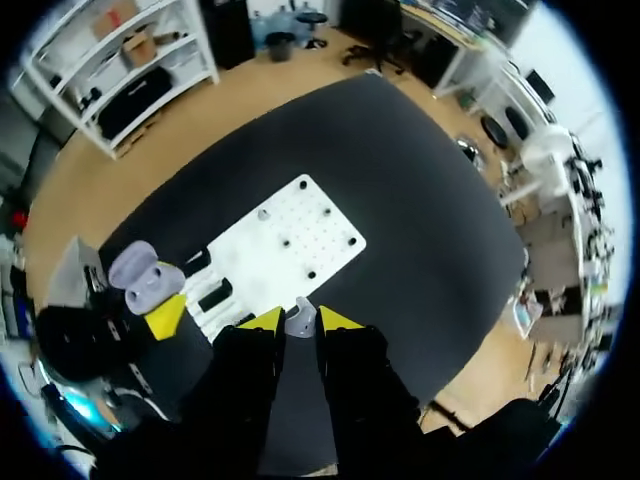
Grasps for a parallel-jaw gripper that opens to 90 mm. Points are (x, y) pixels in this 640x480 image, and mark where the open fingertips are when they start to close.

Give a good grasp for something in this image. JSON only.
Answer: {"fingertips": [[212, 285], [227, 306]]}

